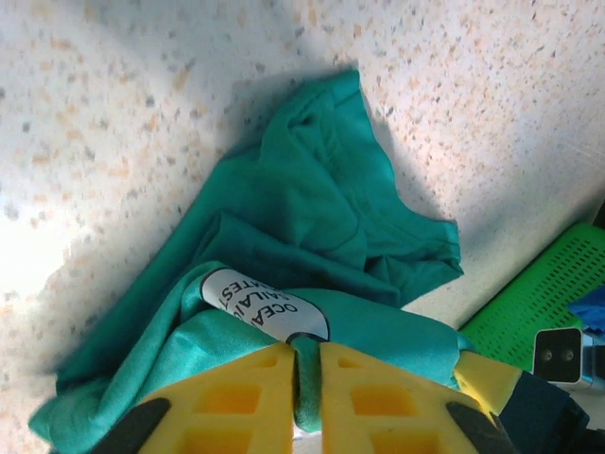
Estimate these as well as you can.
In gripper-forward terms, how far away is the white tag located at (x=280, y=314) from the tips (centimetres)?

0.8

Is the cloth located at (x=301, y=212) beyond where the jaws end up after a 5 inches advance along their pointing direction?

No.

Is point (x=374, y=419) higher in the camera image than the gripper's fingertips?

No.

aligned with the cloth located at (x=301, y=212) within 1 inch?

Yes.

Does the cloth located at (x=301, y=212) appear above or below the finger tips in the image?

Above.

